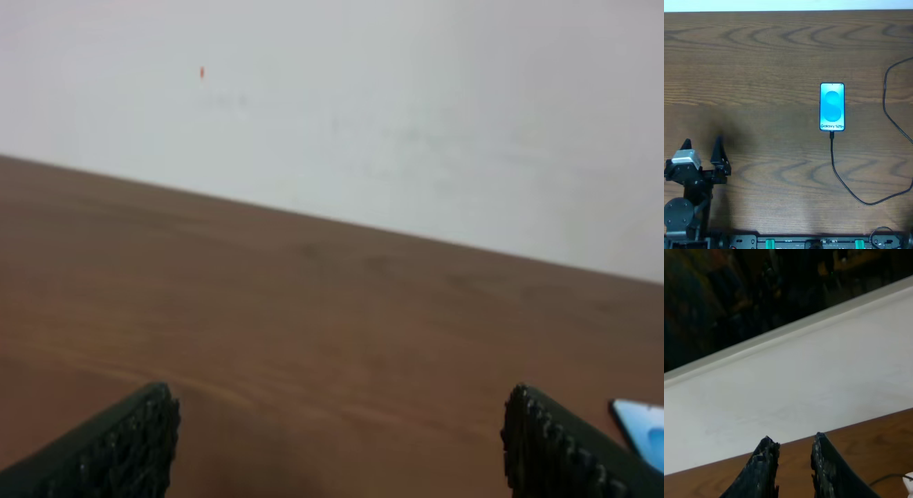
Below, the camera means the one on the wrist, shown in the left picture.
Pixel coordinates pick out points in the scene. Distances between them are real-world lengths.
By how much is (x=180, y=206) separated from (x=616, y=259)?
0.625m

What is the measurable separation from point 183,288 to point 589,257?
0.565 meters

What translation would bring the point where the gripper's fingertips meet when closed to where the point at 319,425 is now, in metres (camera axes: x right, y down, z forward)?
(-0.012, 0.099, 0.243)

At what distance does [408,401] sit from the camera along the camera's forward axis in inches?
14.68

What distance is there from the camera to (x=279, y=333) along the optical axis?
417 millimetres

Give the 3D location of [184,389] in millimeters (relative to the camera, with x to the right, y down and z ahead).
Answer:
(-112, 107, 344)

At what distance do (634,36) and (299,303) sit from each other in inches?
19.53

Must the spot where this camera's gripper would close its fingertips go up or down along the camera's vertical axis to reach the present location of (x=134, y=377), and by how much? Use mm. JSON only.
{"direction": "down", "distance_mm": 64}

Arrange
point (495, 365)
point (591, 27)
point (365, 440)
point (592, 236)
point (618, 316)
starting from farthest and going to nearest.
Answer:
point (592, 236) > point (618, 316) > point (591, 27) > point (495, 365) > point (365, 440)

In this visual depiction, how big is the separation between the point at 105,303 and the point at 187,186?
0.256 meters

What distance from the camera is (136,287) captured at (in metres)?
0.437

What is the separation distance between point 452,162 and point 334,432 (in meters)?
0.390

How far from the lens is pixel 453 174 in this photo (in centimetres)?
59.7

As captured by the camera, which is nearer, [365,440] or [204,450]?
[204,450]

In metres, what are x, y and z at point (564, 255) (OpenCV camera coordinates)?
(0.344, 0.009, 0.650)

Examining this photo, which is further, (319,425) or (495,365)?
(495,365)

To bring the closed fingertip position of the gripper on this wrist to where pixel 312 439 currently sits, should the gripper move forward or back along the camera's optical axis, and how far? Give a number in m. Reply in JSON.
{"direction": "forward", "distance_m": 0.231}

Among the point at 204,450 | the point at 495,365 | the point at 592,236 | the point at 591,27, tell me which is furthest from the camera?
the point at 592,236

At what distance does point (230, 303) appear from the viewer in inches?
17.40

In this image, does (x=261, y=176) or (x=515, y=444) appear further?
(x=261, y=176)

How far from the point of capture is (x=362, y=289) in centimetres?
50.1

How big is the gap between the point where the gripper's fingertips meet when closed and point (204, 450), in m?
0.249

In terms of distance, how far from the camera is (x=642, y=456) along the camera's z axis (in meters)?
0.359

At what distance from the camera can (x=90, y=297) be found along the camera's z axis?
0.412m

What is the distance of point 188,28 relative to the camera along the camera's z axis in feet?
1.729

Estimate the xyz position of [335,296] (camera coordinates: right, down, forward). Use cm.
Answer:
(0.4, 5.1, 48.2)

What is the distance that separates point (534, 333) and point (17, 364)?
1.585ft
